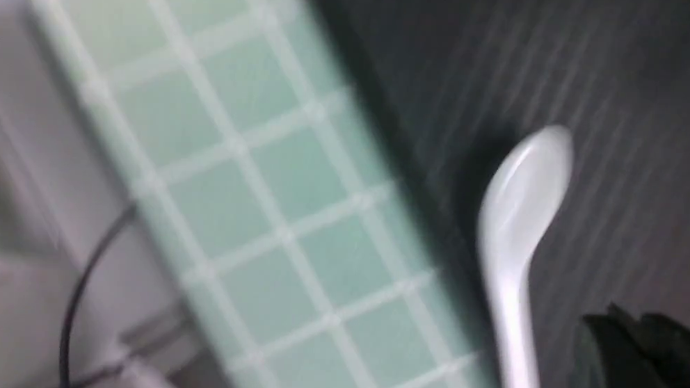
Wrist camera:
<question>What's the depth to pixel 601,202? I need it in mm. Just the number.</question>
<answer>280</answer>
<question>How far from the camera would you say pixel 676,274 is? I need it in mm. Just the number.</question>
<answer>284</answer>
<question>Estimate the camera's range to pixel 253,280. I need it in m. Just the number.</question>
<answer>0.286</answer>
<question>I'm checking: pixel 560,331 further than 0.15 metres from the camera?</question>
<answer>Yes</answer>
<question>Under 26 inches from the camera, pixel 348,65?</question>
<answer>Yes</answer>
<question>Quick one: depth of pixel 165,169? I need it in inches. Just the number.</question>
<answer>11.1</answer>
